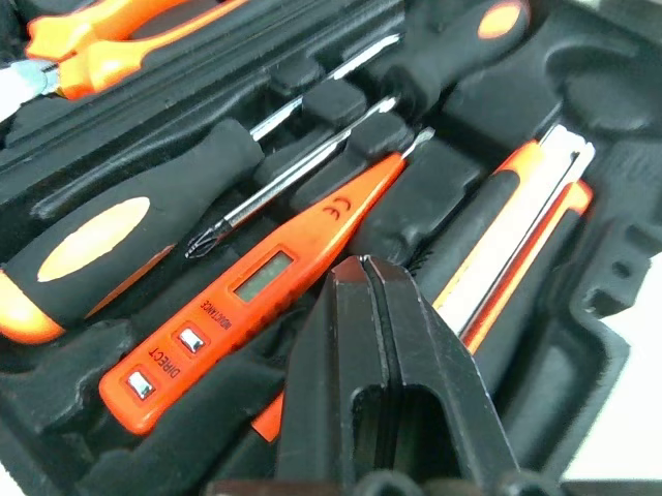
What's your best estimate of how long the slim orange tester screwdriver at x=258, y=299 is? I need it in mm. It measures roughly 103 mm.
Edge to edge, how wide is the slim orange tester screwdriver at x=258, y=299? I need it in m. 0.017 m or so.
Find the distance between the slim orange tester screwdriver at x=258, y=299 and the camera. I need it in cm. Roughly 10.0 cm from the viewpoint.
